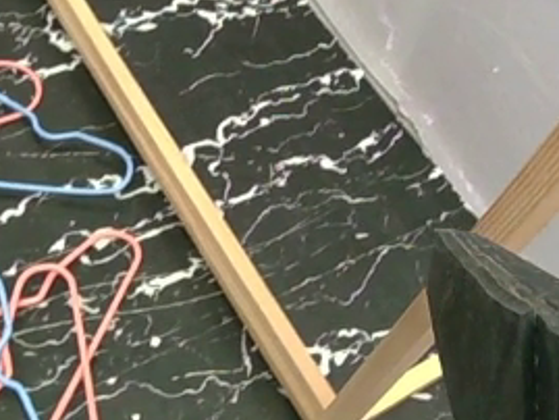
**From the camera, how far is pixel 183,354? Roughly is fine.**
0.52 meters

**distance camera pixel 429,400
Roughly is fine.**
0.54 meters

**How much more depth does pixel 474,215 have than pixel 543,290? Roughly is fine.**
0.50 meters

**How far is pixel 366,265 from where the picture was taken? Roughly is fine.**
0.58 meters

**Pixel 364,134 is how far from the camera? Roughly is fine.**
0.63 meters

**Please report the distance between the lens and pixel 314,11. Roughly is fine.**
0.69 meters

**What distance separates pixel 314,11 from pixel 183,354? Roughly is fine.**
0.32 meters

